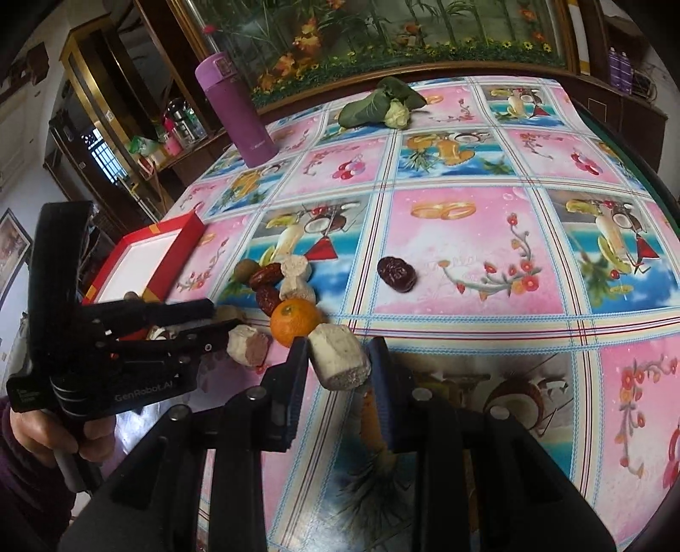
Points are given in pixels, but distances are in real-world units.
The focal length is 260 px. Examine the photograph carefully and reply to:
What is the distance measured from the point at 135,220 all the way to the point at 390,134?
3.943 metres

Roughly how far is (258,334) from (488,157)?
0.884 ft

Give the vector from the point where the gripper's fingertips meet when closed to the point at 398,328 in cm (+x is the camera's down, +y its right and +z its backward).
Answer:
(-0.9, 3.4, -1.5)

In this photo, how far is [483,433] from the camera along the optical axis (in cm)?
6.1

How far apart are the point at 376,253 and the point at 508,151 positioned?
0.201 metres

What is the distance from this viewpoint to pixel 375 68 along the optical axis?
0.884 meters

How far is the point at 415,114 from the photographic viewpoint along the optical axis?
0.341m

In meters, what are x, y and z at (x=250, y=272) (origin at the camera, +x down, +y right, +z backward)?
(-0.006, -0.069, -0.201)

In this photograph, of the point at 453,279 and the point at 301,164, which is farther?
the point at 301,164

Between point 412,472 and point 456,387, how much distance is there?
0.047 metres

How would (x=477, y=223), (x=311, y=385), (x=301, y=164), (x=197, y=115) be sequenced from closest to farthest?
(x=311, y=385), (x=477, y=223), (x=301, y=164), (x=197, y=115)

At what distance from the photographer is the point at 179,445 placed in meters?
0.052

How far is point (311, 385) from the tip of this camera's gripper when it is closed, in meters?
0.030

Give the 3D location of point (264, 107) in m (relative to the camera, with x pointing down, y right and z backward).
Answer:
(-0.917, -0.384, -1.132)

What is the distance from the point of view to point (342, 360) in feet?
0.357

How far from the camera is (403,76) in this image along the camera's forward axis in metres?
0.834

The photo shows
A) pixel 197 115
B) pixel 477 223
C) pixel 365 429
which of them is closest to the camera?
pixel 365 429

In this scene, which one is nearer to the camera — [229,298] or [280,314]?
[280,314]

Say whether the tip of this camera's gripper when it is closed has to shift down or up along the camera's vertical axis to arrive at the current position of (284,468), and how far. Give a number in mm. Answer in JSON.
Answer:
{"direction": "down", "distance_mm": 64}

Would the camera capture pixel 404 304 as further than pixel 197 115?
No

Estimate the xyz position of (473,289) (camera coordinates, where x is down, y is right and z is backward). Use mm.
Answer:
(6, 81, -141)

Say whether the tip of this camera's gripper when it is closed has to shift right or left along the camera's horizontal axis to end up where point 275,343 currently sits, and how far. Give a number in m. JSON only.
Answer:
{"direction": "left", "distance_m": 0.041}

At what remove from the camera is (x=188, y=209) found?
0.408 metres

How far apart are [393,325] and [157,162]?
81.49 inches

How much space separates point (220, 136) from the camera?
1.216 meters

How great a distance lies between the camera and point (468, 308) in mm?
135

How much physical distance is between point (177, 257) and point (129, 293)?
0.083m
